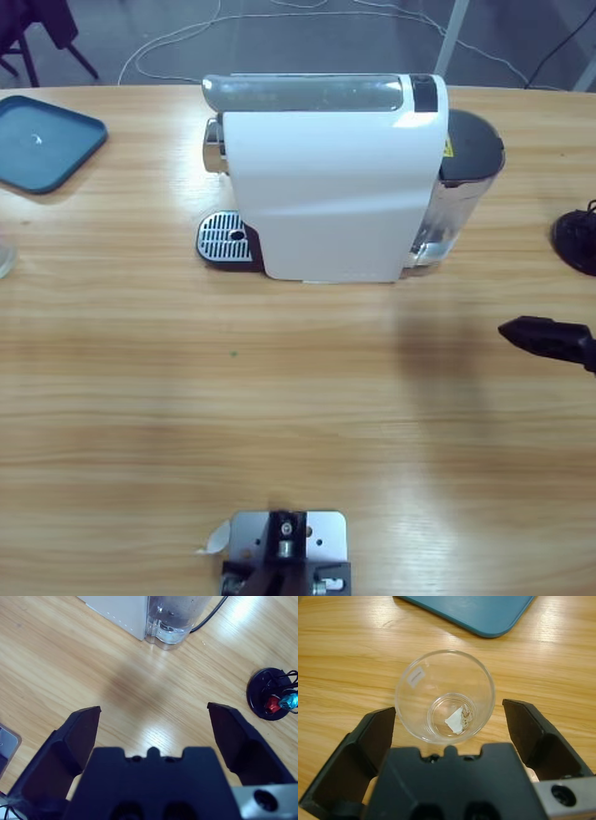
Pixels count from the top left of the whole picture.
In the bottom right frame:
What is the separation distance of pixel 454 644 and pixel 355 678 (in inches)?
6.30

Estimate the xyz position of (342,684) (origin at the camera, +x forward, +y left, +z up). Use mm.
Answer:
(213, 167, 50)

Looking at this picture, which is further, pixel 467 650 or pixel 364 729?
pixel 467 650

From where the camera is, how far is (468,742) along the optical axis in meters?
0.170

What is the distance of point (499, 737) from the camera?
6.60 inches

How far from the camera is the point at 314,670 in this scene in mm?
226

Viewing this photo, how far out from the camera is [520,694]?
0.579 ft

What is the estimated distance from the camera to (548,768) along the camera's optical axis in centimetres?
7.6

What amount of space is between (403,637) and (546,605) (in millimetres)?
225

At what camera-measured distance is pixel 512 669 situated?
18.5cm

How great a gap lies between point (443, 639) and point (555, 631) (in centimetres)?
15.9

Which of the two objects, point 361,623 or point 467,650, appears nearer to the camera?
point 467,650

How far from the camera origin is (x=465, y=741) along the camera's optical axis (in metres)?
0.171

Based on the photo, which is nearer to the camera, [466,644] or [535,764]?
[535,764]

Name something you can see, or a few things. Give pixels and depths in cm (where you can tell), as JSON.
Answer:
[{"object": "small pale scrap", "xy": [455, 720], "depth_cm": 17.7}, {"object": "clear glass cup", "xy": [444, 696]}, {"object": "blue tray", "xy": [475, 610], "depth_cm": 20.9}]

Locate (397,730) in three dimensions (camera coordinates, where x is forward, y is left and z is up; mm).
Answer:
(185, 71, -18)

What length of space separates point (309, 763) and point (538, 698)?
0.324m

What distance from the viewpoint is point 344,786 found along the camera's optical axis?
0.216ft
